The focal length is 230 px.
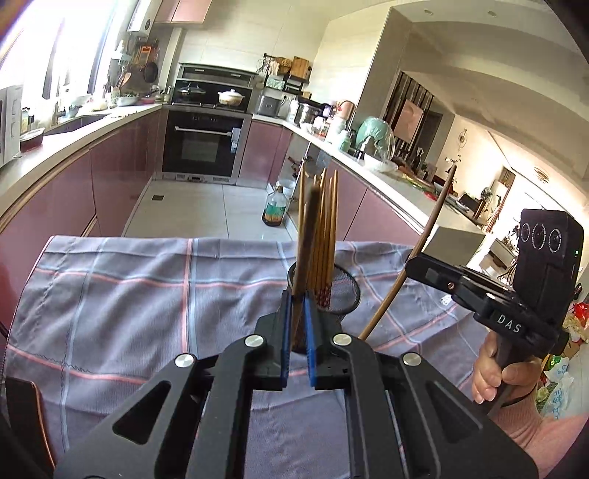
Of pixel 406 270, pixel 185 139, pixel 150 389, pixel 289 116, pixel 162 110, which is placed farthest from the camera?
pixel 289 116

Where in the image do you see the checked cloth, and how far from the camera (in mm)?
[129, 295], 239 mm

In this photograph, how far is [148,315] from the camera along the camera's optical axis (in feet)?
0.760

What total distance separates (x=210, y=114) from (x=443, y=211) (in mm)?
2033

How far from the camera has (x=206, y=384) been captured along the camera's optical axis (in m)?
0.063

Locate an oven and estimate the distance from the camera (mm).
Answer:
(204, 147), 1977 mm

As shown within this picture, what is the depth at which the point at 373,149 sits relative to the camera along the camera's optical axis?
1306 millimetres

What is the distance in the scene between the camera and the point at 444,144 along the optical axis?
3.669 m

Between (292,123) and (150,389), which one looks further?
(292,123)

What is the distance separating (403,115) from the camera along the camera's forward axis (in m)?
2.972

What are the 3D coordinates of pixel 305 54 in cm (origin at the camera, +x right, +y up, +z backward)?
(11.1, 222.1, -207.4)

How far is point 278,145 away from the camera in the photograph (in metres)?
2.186

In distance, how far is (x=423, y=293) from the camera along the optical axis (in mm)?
457

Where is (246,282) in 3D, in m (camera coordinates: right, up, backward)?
(-0.079, -0.068, -0.343)

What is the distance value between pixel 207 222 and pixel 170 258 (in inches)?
56.92

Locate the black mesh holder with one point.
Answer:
(344,295)

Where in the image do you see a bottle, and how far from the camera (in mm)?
(274, 212), 1827 mm

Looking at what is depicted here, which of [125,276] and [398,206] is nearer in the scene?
[125,276]

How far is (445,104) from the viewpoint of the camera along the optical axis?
10.303ft

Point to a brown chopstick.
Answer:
(307, 236)

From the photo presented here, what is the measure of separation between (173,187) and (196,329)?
82.66 inches

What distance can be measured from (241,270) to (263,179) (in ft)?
7.136
